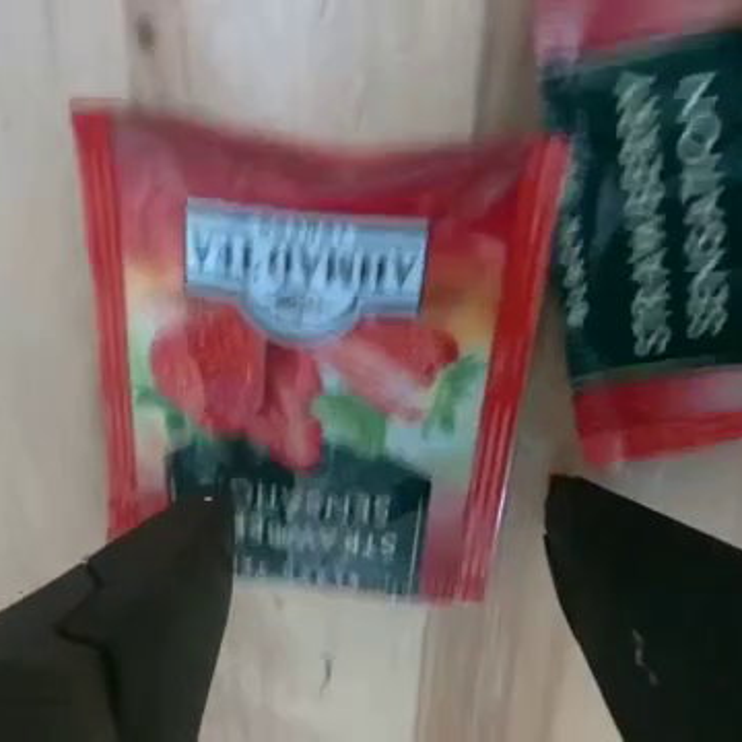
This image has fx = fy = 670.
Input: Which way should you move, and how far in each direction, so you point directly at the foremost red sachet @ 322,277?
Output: 1.0 cm left; 3.9 cm up
